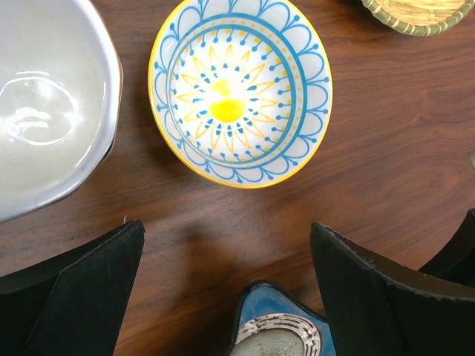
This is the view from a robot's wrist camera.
1. Should the hand be moved left or right to match up with the small bowl near <419, 18>?
right
2. The small bowl near <419, 18>: how far in front of the fingers, along the direction the hand points?
20.0 cm
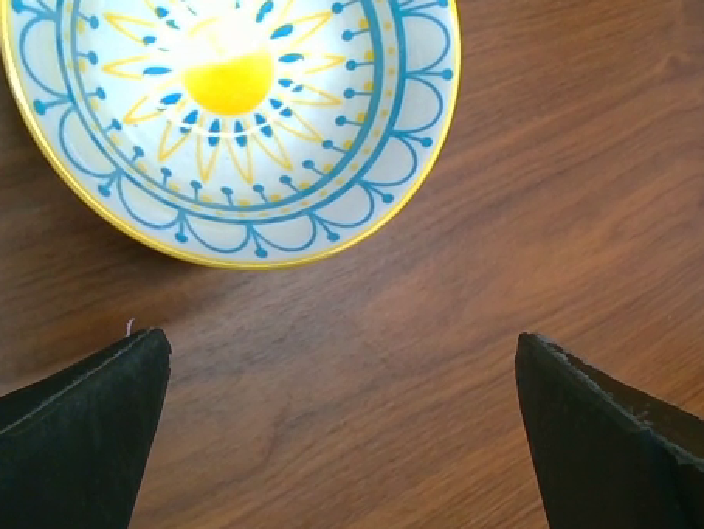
3. Should the hand be moved left or right to match up with the bowl near <231, 45>?
left
4. The bowl near <231, 45>: how far in front of the fingers, along the direction the hand points?
9.8 cm
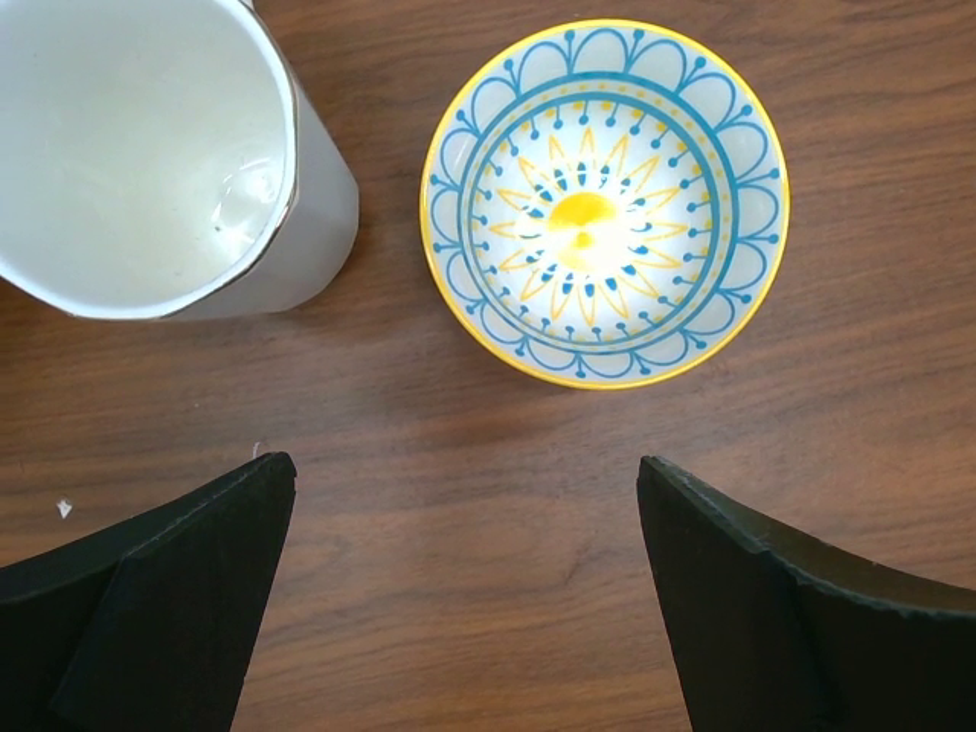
5. Should the hand be moved left or right to match up with the bowl near <604, 189>?
right
6. The bowl near <604, 189>: how far in front of the fingers, along the direction the hand points?
13.0 cm
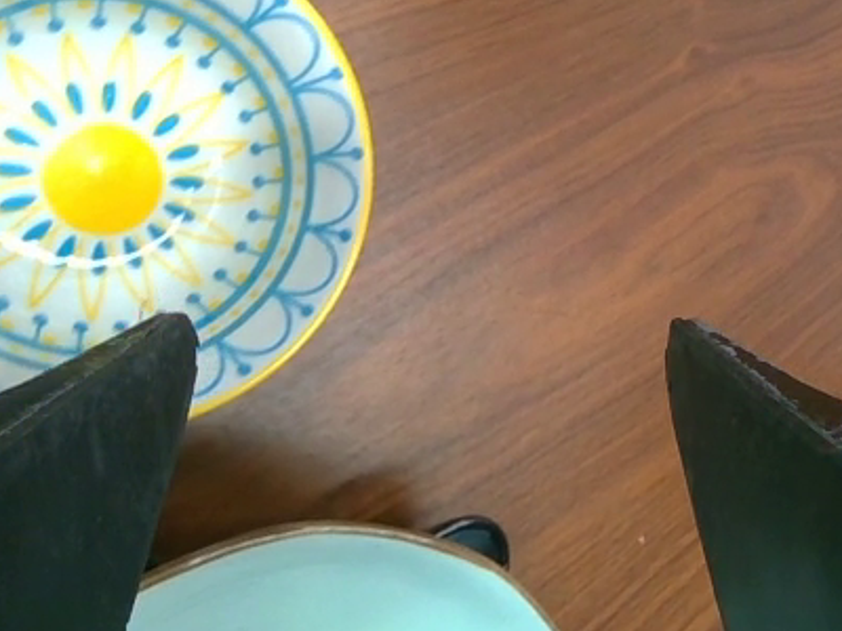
7. Should the hand be moved left or right to match up with the small bowl near <78, 120>?
left
8. The small bowl near <78, 120>: how far in front of the fingers, along the direction the hand points?
8.3 cm
